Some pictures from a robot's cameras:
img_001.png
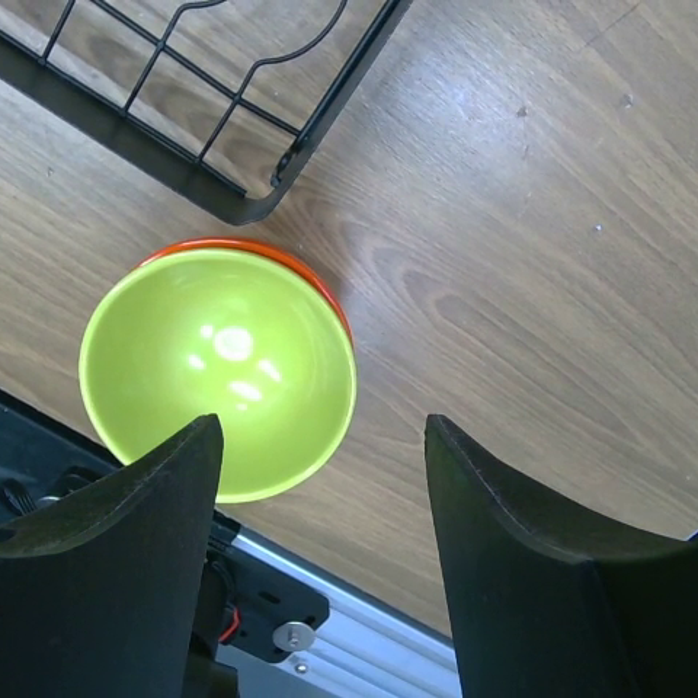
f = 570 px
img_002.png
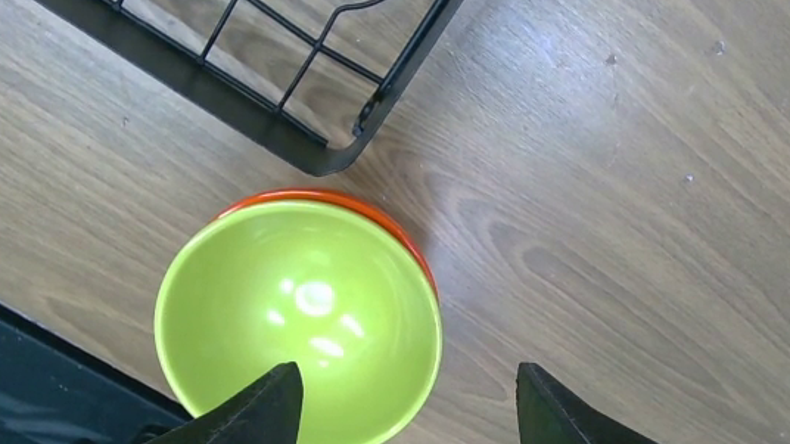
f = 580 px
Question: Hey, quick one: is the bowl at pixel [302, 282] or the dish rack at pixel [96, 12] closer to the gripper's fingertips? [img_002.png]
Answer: The bowl.

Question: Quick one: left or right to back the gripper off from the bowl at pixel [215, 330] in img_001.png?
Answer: Right.

